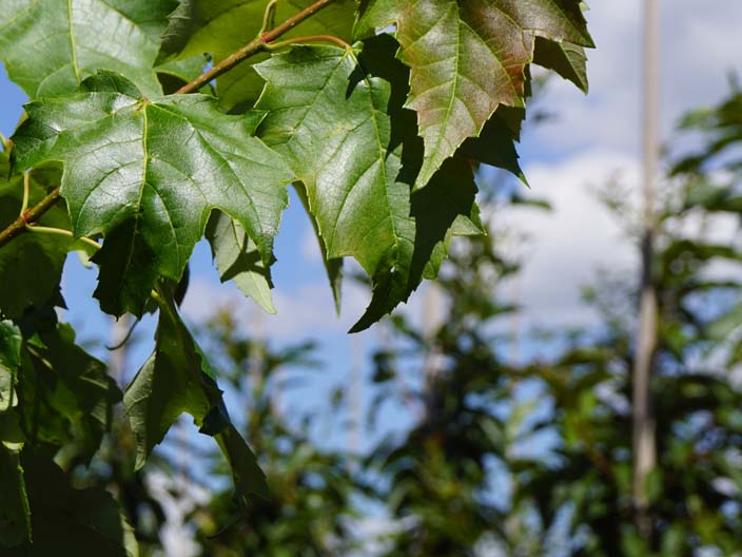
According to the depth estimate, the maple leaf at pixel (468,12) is 27.5 in from the camera.
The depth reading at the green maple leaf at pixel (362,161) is 27.9 in.
